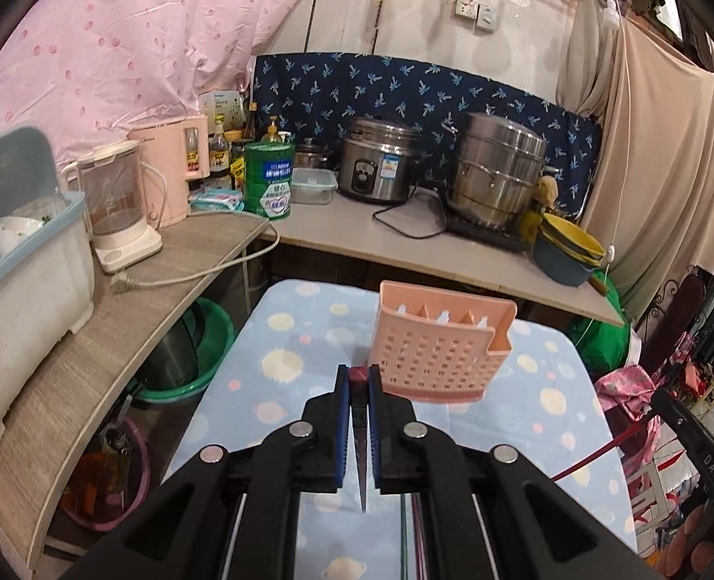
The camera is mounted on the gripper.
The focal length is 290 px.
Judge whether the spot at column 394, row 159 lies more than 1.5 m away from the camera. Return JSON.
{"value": false}
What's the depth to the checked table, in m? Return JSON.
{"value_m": null}
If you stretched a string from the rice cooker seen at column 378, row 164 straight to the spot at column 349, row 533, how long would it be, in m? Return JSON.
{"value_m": 0.862}
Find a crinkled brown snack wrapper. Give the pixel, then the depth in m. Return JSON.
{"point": null, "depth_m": null}
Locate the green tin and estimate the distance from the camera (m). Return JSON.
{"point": [270, 179], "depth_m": 0.636}
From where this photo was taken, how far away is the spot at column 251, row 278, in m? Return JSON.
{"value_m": 0.845}
